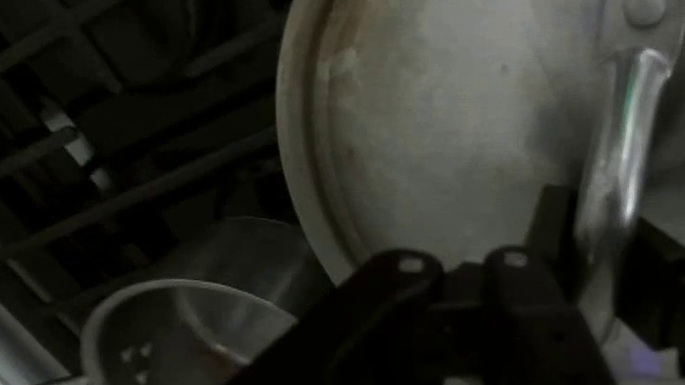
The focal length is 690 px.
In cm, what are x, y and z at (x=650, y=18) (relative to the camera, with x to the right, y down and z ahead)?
(6.8, -3.9, 14.4)

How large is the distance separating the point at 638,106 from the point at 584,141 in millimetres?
25

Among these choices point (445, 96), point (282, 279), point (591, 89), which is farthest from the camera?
point (282, 279)

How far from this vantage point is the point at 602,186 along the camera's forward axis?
0.138 m

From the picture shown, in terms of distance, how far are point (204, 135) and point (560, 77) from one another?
0.299 m

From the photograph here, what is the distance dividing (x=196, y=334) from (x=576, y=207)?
36.7 centimetres

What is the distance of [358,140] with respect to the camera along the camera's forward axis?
0.664ft

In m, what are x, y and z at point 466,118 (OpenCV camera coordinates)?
(0.033, -0.019, 0.180)

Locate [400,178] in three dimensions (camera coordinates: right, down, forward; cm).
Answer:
(1.7, -0.4, 20.0)

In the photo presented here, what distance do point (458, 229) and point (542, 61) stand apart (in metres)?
0.055

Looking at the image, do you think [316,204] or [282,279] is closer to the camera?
[316,204]

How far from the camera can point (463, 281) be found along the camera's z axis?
0.122m

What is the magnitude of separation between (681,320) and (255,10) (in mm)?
300

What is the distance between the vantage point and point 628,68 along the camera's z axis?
0.145 meters

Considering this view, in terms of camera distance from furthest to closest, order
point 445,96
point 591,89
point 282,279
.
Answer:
point 282,279, point 445,96, point 591,89

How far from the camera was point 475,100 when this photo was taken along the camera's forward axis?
17.7 centimetres

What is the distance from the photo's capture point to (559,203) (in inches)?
5.89

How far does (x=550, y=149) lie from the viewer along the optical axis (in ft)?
0.559

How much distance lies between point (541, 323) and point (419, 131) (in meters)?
0.098

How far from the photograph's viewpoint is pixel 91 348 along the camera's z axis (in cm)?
41.0

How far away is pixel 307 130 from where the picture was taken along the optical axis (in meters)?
0.206
